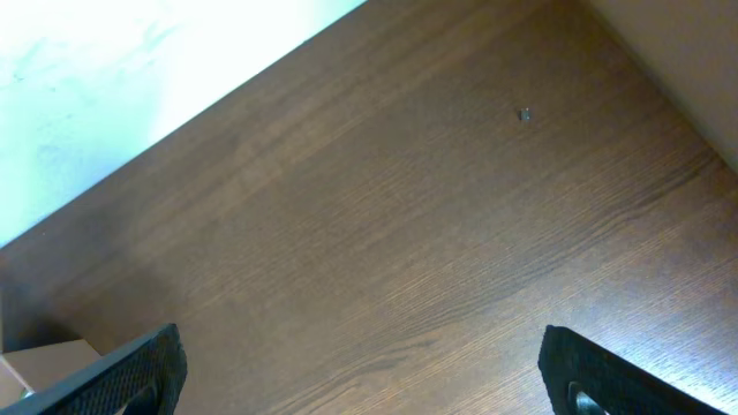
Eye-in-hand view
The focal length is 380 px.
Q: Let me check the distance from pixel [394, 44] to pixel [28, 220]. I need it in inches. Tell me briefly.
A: A straight line from pixel [394, 44] to pixel [28, 220] would be 22.9 in long.
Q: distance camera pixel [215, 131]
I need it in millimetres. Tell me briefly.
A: Along the camera's viewing axis, pixel [215, 131] is 521 mm out.
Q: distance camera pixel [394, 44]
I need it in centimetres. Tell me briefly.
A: Pixel [394, 44] appears at a camera distance of 49.2 cm.
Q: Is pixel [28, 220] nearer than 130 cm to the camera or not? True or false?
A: True.
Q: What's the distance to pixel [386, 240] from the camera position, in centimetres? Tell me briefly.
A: Looking through the camera, pixel [386, 240] is about 45.2 cm away.
